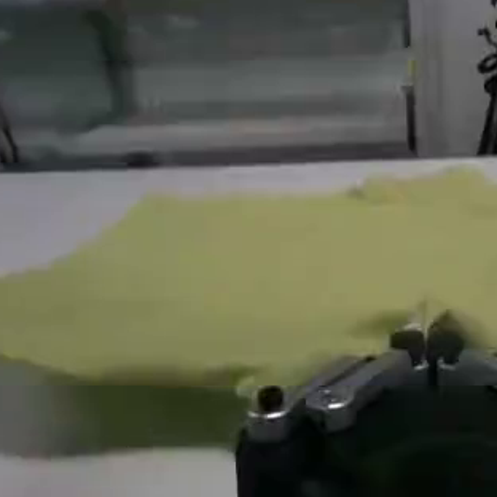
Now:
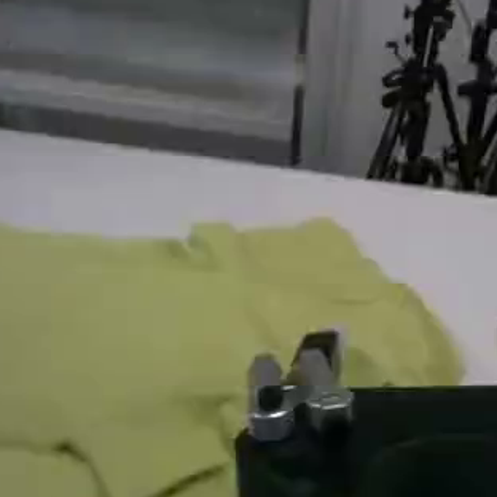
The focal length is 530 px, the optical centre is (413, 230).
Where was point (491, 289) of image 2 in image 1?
out of view
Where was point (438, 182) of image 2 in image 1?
out of view
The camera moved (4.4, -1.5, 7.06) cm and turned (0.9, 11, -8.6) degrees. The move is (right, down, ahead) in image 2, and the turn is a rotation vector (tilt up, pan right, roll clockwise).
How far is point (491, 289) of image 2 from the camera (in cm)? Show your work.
In image 1: out of view, so can't triangulate
Depth ≈ 49.5 cm
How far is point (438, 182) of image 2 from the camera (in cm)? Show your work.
In image 1: out of view, so can't triangulate
Depth ≈ 128.8 cm
